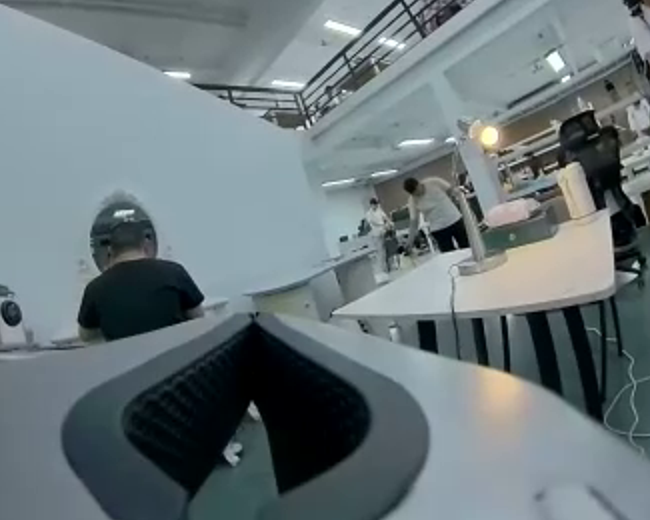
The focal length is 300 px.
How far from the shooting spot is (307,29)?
5.346 m

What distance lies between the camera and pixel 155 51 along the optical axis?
15.836ft

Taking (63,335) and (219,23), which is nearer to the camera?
(63,335)

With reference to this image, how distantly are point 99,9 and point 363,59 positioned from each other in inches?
195.54

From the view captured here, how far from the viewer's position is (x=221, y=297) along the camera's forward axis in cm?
219.7

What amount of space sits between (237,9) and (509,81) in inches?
210.29

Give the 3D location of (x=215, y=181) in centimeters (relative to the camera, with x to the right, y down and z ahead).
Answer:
(-86.7, -60.2, 223.4)

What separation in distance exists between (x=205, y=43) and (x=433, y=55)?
5.113 metres

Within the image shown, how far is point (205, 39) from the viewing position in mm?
5025

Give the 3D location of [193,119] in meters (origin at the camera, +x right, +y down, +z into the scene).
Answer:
(-1.076, -1.127, 2.131)

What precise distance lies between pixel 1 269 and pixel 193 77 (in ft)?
22.954

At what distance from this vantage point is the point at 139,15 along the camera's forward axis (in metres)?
3.715

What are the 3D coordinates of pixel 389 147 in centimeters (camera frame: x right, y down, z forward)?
(141.1, -229.1, 610.3)

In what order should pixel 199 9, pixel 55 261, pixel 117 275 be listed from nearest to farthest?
pixel 117 275 < pixel 55 261 < pixel 199 9

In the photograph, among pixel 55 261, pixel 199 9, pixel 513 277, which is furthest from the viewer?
pixel 199 9

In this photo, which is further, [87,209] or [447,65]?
[447,65]

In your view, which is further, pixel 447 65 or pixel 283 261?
pixel 447 65

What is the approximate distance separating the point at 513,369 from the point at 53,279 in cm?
260.4

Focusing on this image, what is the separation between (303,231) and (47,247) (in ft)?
6.713

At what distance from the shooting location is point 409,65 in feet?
10.650

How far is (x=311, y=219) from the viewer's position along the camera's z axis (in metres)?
2.898

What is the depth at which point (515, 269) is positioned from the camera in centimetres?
77.5

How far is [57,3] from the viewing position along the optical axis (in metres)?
2.610
